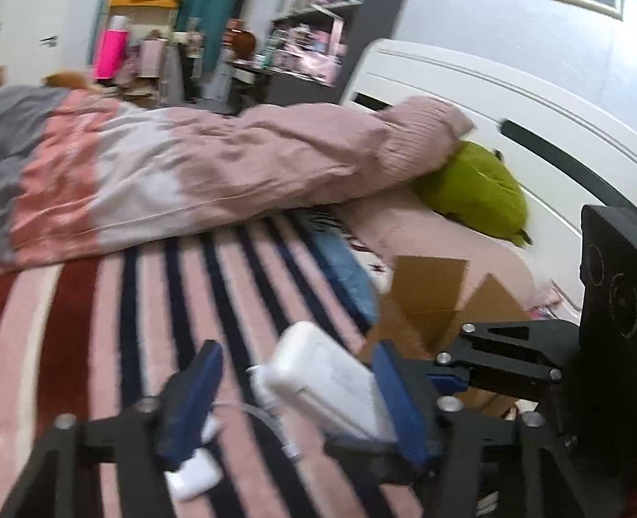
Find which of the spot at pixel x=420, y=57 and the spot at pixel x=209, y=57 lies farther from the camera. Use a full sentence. Looking at the spot at pixel x=420, y=57 and the spot at pixel x=209, y=57, the one further back is the spot at pixel x=209, y=57.
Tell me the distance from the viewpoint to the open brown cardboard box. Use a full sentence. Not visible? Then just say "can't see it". The camera sees the open brown cardboard box at a depth of 350 millimeters.
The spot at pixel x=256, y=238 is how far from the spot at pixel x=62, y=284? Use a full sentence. A string stretched from the spot at pixel x=62, y=284 to the spot at pixel x=256, y=238 would measure 360 millimeters.
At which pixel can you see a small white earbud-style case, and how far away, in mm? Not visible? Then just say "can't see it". x=196, y=476, 204 millimeters
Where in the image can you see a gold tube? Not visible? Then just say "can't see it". can't see it
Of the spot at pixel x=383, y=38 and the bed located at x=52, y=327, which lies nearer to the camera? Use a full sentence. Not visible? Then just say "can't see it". Comparing how far the spot at pixel x=383, y=38 and the bed located at x=52, y=327 are from the camera, the nearer is the bed located at x=52, y=327.
